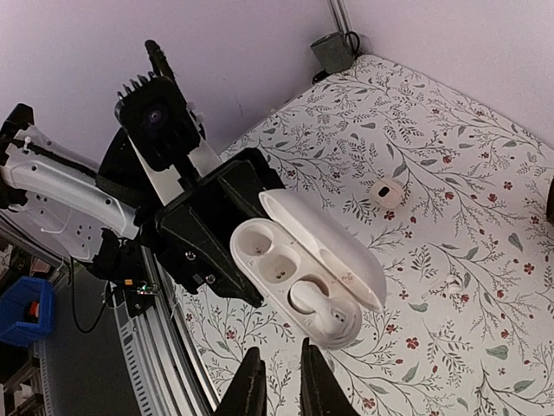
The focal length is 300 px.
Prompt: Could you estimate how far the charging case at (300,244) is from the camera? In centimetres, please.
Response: 11.4

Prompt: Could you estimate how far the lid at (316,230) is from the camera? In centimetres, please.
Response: 10.4

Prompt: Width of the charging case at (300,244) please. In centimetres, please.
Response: 5.8

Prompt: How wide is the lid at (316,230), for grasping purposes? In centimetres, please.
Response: 1.6

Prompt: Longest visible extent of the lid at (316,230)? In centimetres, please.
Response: 5.9

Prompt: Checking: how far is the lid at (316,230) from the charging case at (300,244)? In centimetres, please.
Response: 1.3

